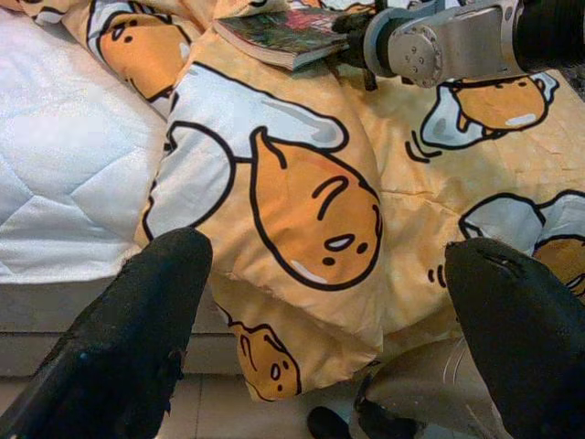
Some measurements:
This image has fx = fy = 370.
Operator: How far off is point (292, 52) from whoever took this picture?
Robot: approximately 39.9 centimetres
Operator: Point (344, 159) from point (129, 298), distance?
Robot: approximately 31.4 centimetres
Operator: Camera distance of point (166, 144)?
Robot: approximately 36.2 centimetres
